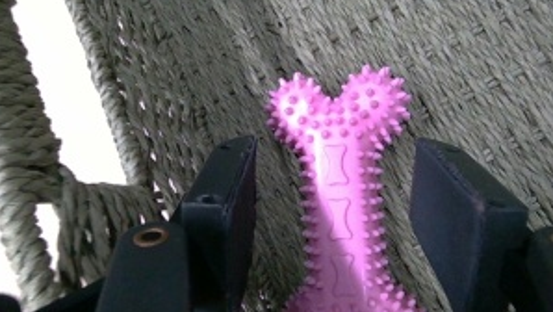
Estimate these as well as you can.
So how far away from us is the rubber bone toy at pixel (346, 221) in this picture? I need it in mm.

151 millimetres.

Check whether the distance from the camera to point (501, 116) exceeds 65 millimetres.

Yes.

What's the straight distance from point (182, 21) over to the rubber bone toy at pixel (346, 221)? I need it in mm.

130 millimetres.

What's the distance from my viewpoint to point (299, 140)? I need it in mm.

158 millimetres.

How far does point (537, 214) lie from the point of view of this shot? I need it in mm.

157 millimetres.

